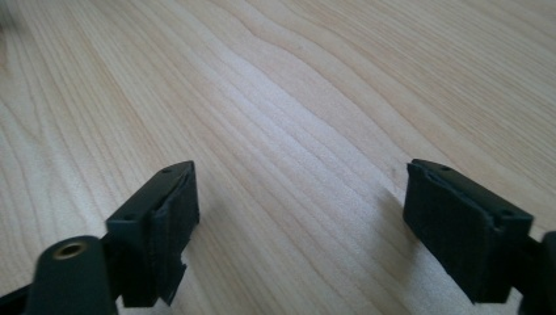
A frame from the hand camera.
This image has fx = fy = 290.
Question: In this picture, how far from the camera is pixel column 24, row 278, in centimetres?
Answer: Maybe 9.1 cm.

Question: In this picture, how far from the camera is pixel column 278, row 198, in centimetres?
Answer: Maybe 10.5 cm.

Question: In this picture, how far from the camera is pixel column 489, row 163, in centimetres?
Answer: Maybe 11.2 cm.

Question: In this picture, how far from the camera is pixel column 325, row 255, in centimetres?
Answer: Maybe 9.6 cm.

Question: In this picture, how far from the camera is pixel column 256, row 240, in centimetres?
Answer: Maybe 9.8 cm.

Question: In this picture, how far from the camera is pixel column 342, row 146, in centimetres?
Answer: Maybe 11.6 cm.

